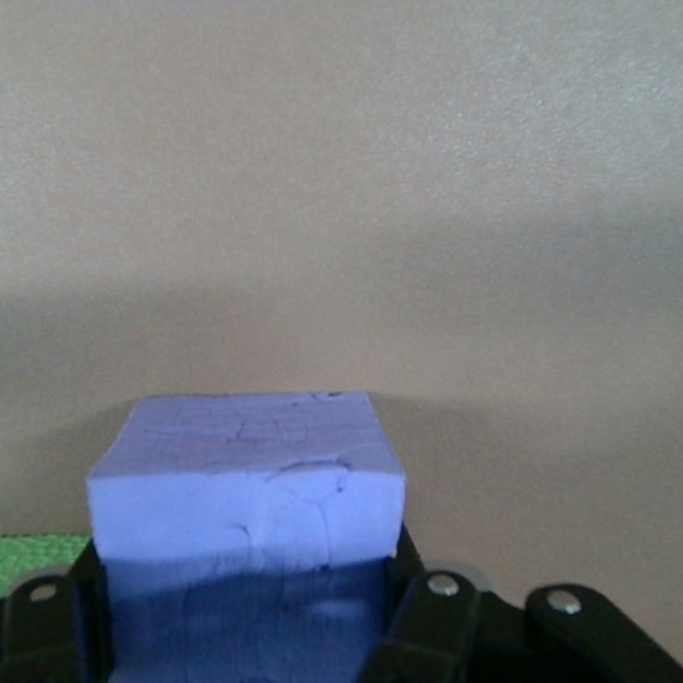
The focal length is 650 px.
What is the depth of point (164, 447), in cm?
13.3
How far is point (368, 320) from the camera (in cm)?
17.9
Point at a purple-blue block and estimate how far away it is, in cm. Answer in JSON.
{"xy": [249, 508], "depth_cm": 11.9}
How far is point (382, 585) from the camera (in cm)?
12.2
